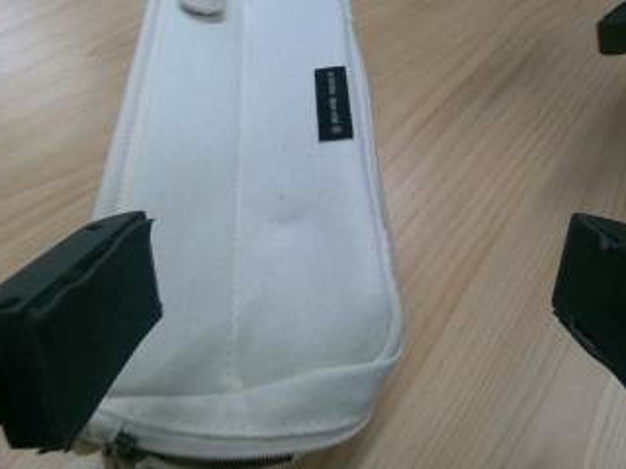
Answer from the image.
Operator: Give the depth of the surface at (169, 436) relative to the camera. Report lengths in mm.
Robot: roughly 110 mm
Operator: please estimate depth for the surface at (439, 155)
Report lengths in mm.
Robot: roughly 224 mm
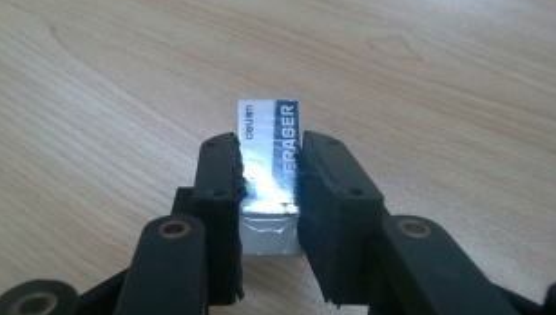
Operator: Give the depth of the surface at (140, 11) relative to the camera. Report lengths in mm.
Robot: roughly 158 mm
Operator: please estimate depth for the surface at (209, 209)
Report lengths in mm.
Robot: roughly 74 mm
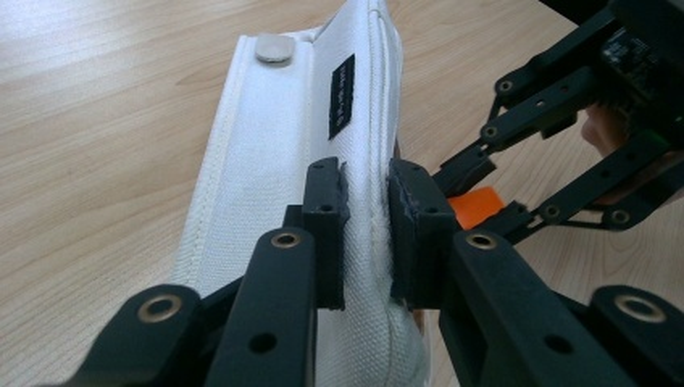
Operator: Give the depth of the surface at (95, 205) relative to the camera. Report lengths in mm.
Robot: roughly 172 mm
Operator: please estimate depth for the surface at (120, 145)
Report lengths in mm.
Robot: roughly 193 mm
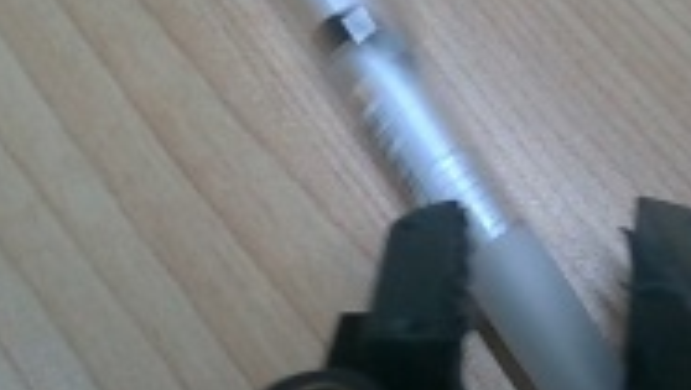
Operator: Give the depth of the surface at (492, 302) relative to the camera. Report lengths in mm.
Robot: roughly 105 mm
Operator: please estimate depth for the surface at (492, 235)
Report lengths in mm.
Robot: roughly 114 mm
